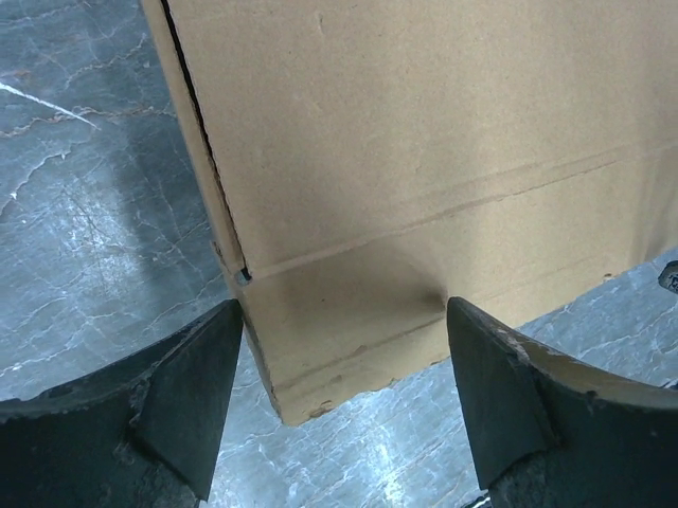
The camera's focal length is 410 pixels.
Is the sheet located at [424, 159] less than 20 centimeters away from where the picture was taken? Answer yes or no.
yes
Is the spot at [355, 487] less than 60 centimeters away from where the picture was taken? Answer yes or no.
yes
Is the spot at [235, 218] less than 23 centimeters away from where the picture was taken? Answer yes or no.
yes
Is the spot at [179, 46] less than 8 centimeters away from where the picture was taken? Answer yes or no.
no
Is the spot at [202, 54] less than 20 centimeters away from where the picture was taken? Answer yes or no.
yes
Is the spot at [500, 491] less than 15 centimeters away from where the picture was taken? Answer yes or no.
yes
